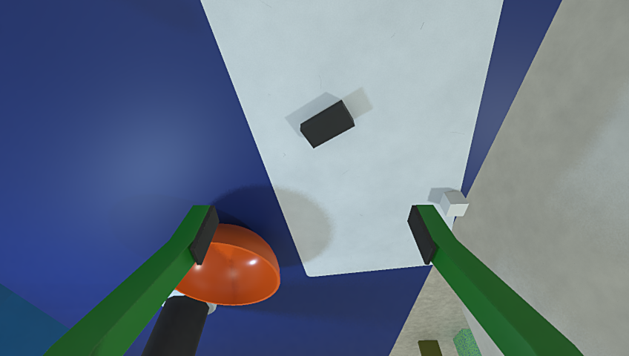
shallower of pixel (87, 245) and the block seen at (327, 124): the block seen at (327, 124)
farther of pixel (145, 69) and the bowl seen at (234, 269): the bowl seen at (234, 269)
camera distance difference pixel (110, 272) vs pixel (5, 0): 21.9cm
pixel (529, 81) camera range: 62.5cm
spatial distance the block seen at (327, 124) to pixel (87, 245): 37.7cm
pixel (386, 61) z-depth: 20.3cm
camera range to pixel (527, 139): 63.6cm
